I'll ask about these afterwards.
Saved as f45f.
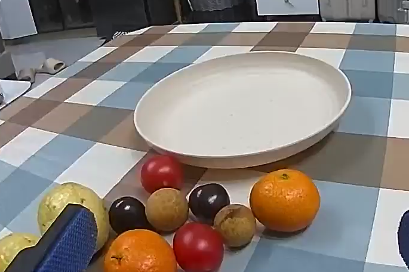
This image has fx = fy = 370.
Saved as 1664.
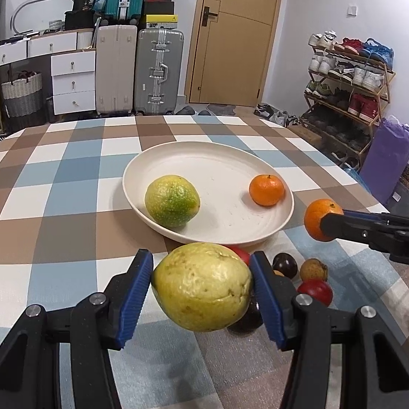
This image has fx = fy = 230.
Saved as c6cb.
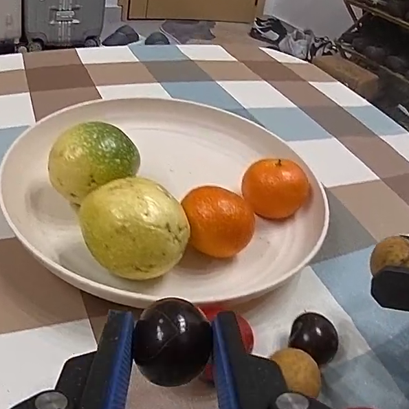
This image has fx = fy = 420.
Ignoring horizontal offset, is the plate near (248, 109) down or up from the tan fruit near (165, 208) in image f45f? Up.
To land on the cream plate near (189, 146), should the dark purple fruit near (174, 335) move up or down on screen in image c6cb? Up.
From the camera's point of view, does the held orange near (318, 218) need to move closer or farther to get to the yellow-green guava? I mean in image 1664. Closer.
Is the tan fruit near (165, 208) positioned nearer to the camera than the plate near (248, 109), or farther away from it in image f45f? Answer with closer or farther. Closer.
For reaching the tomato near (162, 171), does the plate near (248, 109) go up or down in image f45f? Down.
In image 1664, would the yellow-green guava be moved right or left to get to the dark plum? Right.
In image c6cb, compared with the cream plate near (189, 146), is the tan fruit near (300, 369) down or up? Down.
